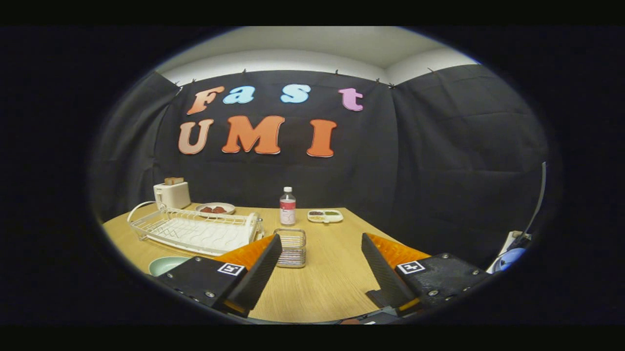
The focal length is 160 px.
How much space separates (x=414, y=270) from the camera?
2.47 inches

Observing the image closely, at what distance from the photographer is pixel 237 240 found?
41.2 centimetres

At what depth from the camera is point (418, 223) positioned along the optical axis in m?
0.765

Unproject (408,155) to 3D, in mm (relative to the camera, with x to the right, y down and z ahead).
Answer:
(576, -191, 859)

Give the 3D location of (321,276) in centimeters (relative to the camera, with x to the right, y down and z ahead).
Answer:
(1.4, 23.9, 29.3)

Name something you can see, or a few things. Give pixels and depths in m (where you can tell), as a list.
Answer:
- wire basket (291,247)
- pale green plate (166,264)
- white wire dish rack (195,230)
- bottle (288,206): 0.577 m
- wooden table (332,282): 0.270 m
- divided tray (325,215): 0.728 m

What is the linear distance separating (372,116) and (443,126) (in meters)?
0.473

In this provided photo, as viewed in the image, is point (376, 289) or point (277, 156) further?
point (277, 156)

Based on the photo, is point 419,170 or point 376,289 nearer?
point 376,289

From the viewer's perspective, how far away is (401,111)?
0.874 meters

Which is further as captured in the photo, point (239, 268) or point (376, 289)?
point (376, 289)

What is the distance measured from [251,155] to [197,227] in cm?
52.4

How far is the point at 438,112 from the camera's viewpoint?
61.6 cm

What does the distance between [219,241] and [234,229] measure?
0.091 metres

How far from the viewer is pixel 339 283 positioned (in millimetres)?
270

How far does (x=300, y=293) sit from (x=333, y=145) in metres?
0.832

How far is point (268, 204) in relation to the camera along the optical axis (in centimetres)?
85.0

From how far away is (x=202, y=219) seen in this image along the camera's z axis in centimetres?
52.0
